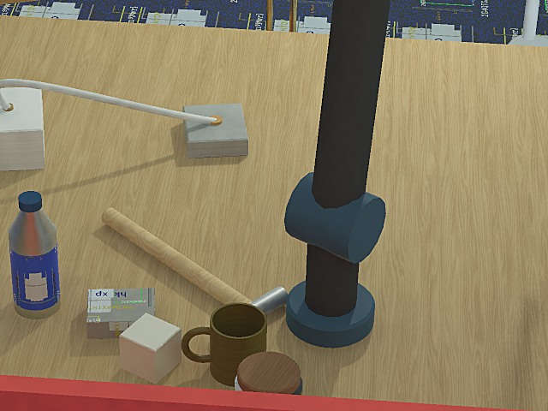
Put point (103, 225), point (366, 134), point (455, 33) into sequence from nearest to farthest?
point (366, 134)
point (103, 225)
point (455, 33)

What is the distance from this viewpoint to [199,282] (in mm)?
2405

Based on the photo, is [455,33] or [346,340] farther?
[455,33]

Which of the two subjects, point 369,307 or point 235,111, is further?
point 235,111

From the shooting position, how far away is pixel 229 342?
2.22 meters

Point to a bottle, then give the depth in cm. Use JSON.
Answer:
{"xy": [33, 259], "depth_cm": 230.2}

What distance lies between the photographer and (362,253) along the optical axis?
2.26 metres

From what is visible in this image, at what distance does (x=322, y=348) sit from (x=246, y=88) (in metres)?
0.65

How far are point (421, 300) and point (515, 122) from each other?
0.48 meters

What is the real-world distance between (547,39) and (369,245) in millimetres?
1671

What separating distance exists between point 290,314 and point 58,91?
51.6 centimetres

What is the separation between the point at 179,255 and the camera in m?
2.44

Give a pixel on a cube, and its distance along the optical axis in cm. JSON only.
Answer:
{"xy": [150, 348], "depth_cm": 223.0}

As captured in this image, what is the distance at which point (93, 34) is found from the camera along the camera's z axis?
9.751 ft

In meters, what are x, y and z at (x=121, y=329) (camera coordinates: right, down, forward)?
(-0.199, 0.161, 2.322)

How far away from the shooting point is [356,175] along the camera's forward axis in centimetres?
220.8

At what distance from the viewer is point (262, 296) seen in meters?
2.37

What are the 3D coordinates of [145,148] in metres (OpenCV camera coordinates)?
(-0.195, -0.086, 2.697)

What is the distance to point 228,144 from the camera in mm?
2669
